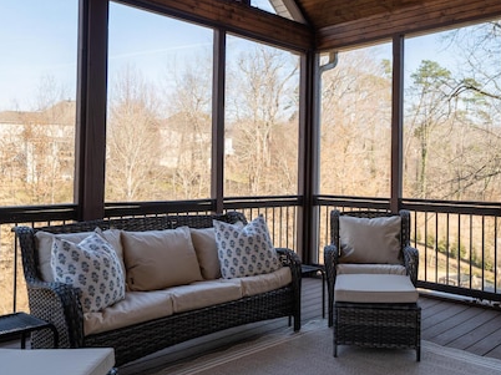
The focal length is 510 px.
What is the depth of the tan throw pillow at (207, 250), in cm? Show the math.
Edges: (202, 228), (209, 280)
True span ≈ 39.3 cm
Span in the image = sqrt((209 - 202)^2 + (280 - 228)^2) = 52 px
Distance from the camera = focal length * true span / span in the image = 510 * 39.3 / 52 = 385.4 cm
